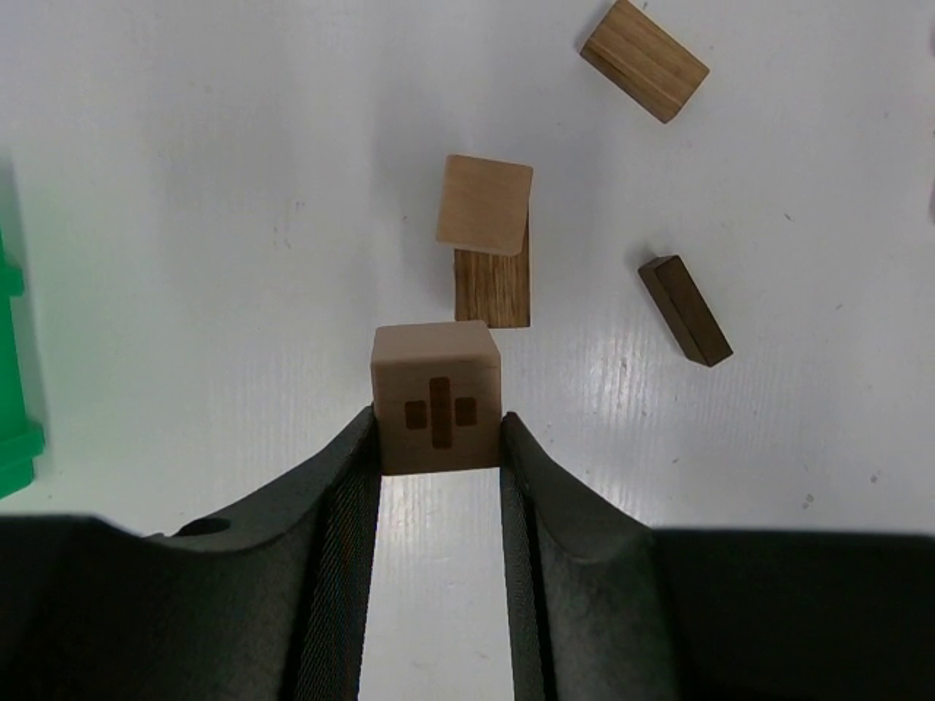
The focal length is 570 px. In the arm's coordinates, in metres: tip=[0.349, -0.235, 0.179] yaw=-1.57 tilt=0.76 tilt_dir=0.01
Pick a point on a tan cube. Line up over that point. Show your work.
Tan cube: pixel (436, 381)
Going straight down, the gripper lands at: (442, 421)
Error right in the image ≈ 0.000 m
Error up in the image ≈ 0.013 m
Image right, in the arm's axes = (cos(yaw), sin(yaw)) = (cos(-1.57), sin(-1.57)) = (0.001, -1.000)
Image up, in the arm's axes = (-sin(yaw), cos(yaw)) = (1.000, 0.001)
Move = error right · image right + error up · image up = 0.000 · (0.001, -1.000) + 0.013 · (1.000, 0.001) = (0.013, 0.000) m
Target = tip + move = (0.349, -0.235) + (0.013, 0.000) = (0.362, -0.235) m
Distance to move = √(0.013² + 0.000²) = 0.013 m
Lined up to begin with (within 0.02 m)? 0.013 < 0.02, so yes
